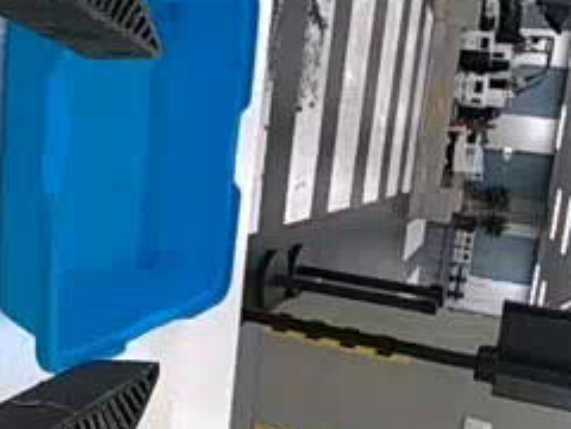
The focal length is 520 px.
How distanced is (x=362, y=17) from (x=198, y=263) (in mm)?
3386

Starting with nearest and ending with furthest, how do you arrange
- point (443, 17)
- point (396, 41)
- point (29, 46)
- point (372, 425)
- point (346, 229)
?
point (29, 46) → point (372, 425) → point (346, 229) → point (396, 41) → point (443, 17)

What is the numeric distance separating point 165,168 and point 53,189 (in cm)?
20.1

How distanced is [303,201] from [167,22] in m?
2.589

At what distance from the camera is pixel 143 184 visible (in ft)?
1.702

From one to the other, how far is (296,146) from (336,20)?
2.881ft

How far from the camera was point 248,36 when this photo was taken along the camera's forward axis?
1.682 ft

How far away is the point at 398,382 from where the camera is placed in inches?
98.70

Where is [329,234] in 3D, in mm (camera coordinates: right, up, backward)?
(323, -143, -3666)

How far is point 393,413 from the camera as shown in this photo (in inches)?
99.46

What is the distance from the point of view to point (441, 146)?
7.137 meters

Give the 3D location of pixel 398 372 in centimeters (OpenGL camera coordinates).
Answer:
(56.3, -78.4, -250.4)

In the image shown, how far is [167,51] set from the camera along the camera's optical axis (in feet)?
1.698

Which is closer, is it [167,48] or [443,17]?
[167,48]

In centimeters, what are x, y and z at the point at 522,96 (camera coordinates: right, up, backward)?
(487.9, 244.0, -1005.9)

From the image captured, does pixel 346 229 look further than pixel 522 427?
Yes

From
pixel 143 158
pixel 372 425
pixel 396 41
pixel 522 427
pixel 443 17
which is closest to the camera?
pixel 143 158

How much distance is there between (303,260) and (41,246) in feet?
9.642

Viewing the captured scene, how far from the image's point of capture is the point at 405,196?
6338 mm

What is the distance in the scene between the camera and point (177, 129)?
0.530 meters

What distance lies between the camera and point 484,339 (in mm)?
2662

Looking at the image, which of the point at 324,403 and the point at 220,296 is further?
the point at 324,403

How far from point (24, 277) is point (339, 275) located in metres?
2.501
